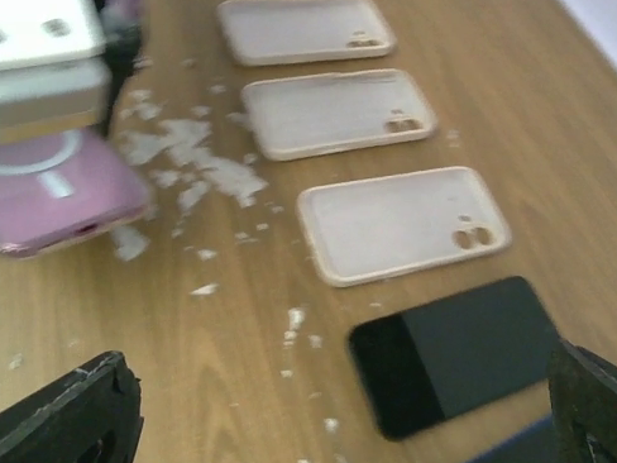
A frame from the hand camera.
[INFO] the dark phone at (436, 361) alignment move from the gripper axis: Right: 6 centimetres; down: 15 centimetres
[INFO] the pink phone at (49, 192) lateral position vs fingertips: Left: 14 centimetres
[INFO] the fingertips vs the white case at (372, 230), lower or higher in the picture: Lower
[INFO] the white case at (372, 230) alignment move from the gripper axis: Right: 2 centimetres; down: 10 centimetres
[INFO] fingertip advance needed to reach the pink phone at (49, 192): 14 centimetres
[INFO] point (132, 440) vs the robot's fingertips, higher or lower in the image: Lower
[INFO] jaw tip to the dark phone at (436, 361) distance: 23 centimetres
